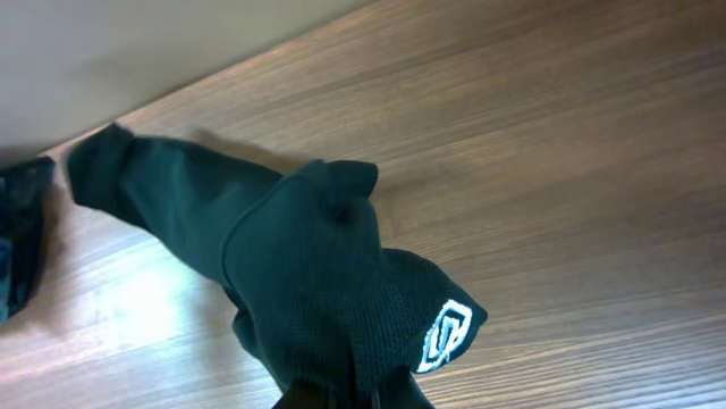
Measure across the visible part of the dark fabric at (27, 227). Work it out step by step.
Real span ≈ 24.2 cm
Edges: (27, 163), (27, 301)
Span in the image = 301 − 163 = 138 px
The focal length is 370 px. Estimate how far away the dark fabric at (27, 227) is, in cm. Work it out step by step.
Distance from the camera = focal length × real span ÷ span in the image = 370 × 24.2 ÷ 138 = 64.9 cm
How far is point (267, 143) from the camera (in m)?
0.54
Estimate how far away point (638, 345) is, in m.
0.37
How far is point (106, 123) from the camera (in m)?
0.64
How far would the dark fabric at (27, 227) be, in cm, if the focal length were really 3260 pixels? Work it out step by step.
Distance from the camera = focal length × real span ÷ span in the image = 3260 × 24.2 ÷ 138 = 571.7 cm
